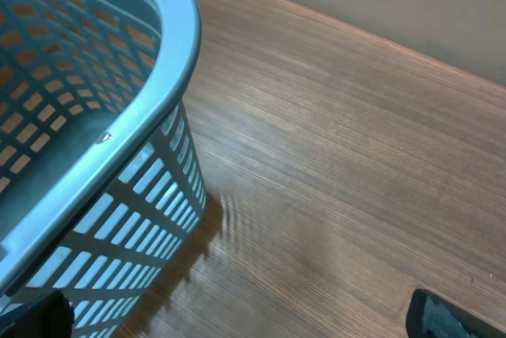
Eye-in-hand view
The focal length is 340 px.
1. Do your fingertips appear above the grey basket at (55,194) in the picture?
No.
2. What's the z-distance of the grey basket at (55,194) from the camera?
Measured from the camera, the grey basket is 5.6 in away.
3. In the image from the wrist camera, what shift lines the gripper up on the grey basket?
For a straight-on approach to the grey basket, shift the end effector 3.0 in to the left and 0.3 in up.
